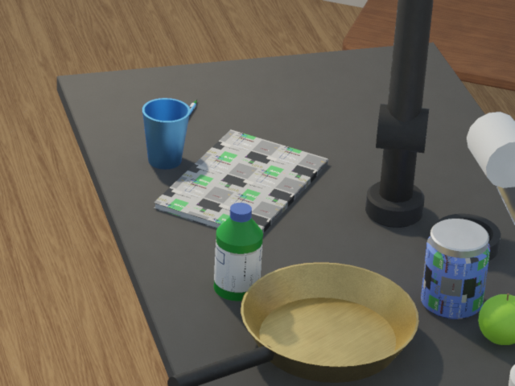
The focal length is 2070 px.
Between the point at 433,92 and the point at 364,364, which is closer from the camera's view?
the point at 364,364

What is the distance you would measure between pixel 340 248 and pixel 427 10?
0.37 meters

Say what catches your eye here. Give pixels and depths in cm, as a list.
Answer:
- book [241, 180]: 312.1 cm
- bottle [237, 253]: 283.0 cm

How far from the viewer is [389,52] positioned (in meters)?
3.51

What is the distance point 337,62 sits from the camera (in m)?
3.47

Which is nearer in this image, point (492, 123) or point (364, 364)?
point (492, 123)

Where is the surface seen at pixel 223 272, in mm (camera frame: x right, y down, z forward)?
(-47, 110, 2855)

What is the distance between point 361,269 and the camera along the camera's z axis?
2.87m

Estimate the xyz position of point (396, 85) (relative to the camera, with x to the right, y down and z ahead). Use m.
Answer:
(0.199, -0.154, 2.957)

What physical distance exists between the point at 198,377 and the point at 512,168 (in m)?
0.48

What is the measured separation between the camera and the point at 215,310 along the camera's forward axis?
2850 millimetres

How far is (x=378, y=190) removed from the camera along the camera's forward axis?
10.074 ft

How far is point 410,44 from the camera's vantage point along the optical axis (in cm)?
292.2

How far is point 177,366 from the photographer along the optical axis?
2.74 m

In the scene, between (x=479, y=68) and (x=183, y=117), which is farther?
(x=479, y=68)

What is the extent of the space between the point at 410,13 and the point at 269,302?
0.45 m

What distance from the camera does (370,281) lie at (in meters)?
2.87

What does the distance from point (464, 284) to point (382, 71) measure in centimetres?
71.6
